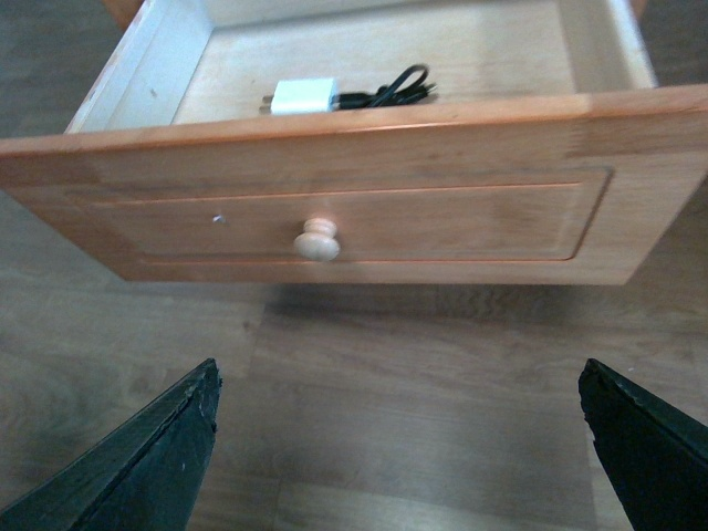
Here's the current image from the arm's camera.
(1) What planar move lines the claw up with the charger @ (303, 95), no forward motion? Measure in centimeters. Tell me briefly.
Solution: The move is 4.9cm to the left and 1.6cm up.
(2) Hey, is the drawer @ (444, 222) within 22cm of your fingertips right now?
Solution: Yes
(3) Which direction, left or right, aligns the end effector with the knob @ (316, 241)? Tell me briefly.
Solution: Left.
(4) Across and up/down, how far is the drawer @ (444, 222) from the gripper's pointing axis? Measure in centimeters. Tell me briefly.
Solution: It's 4.0cm to the right and 2.8cm down.
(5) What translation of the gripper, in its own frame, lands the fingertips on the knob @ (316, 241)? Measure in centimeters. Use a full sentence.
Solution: It's 2.9cm to the left, 3.8cm down and 14.2cm forward in the gripper's frame.
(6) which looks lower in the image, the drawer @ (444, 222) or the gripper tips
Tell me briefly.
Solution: In the image, the gripper tips appear lower than the drawer @ (444, 222).
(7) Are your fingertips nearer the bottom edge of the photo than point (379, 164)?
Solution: Yes.
